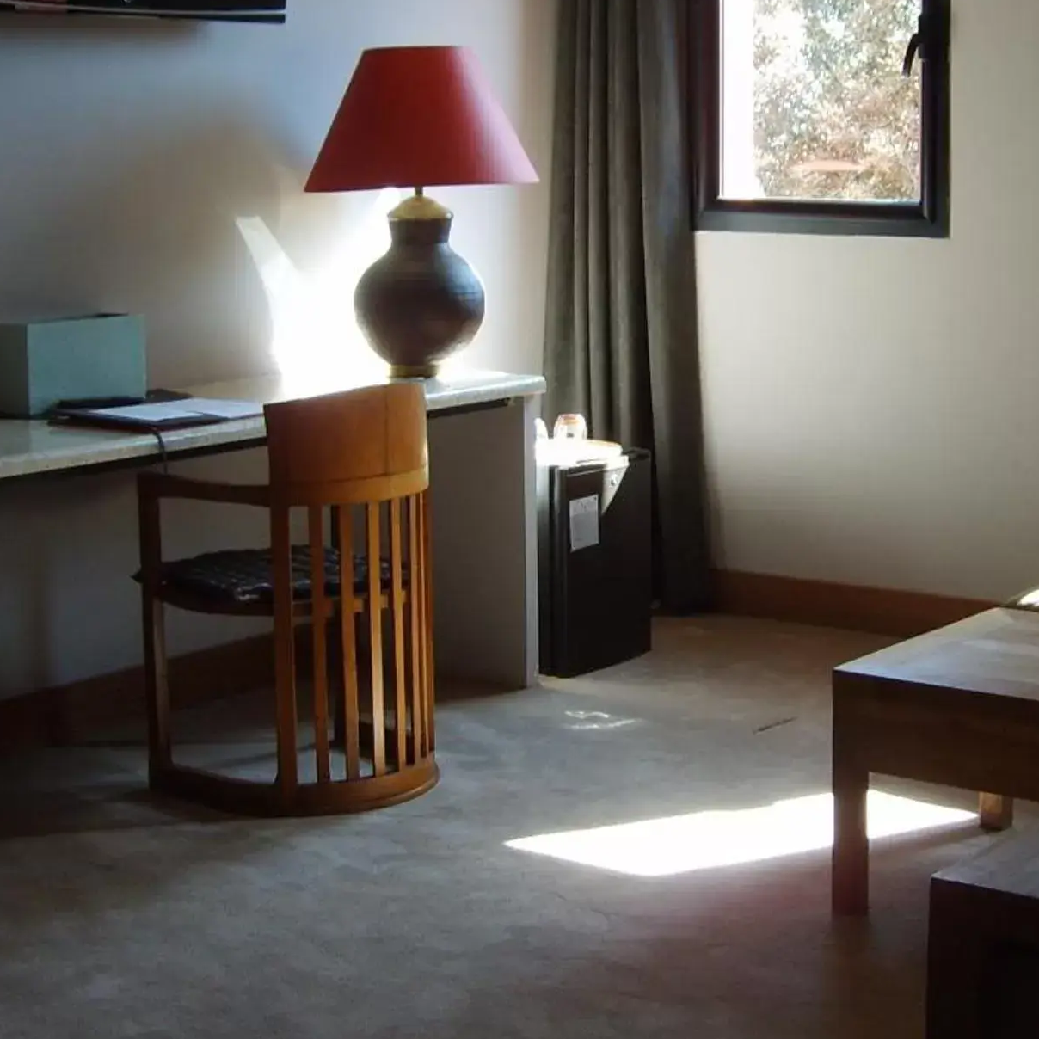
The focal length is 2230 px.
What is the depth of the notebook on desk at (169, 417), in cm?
398.8
